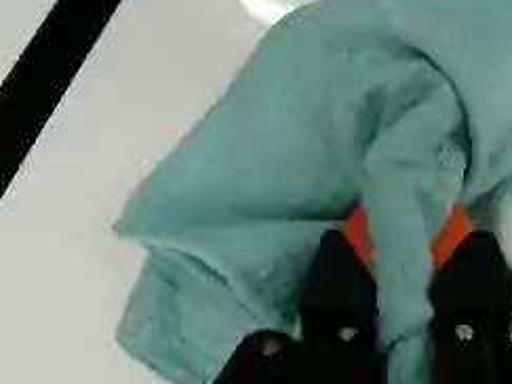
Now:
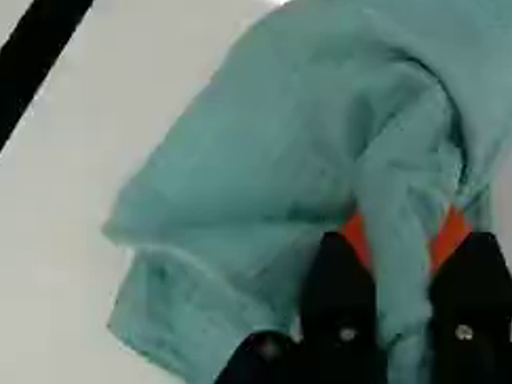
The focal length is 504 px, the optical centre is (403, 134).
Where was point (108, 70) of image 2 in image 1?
[61, 208]
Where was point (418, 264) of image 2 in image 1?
moved
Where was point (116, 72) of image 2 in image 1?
[70, 210]
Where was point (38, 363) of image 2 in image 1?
out of view
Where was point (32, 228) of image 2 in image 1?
out of view
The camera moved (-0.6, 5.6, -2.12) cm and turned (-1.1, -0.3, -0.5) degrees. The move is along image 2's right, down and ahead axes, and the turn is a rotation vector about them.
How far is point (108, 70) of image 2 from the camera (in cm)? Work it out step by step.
Same point in image 1: (61, 208)
Lens distortion: small
With the camera's turn undone = (61, 208) rotated by (1.1, 0.3, 0.5) degrees = (65, 195)
Disparity in y = 195 - 70 = 125 px
Pixels from centre = 195 - 134 = 61 px
Depth = (focal length * move down - pixels from centre * move ahead) / disparity = (504 * 5.6 - 61 * (-2.12)) / 125 = (2822.4 - (-129.32)) / 125 = 2951.72 / 125 = 23.6 cm
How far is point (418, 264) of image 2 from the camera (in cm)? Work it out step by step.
Same point in image 1: it moved, so can't triangulate
Estimated depth: about 12.7 cm
